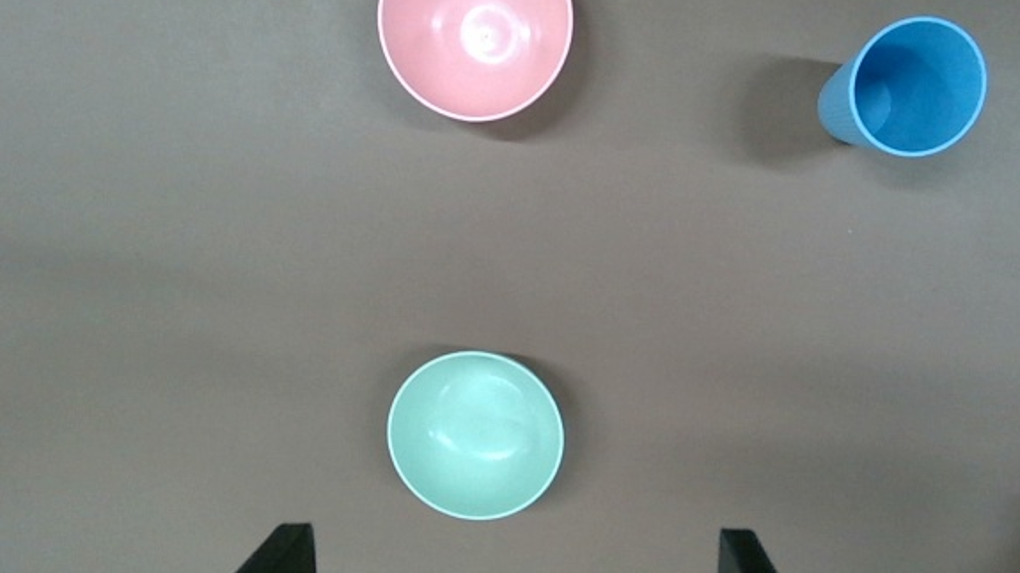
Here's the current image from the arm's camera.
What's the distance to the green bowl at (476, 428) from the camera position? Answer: The depth is 22.7 in.
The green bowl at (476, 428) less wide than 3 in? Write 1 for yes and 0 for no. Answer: 0
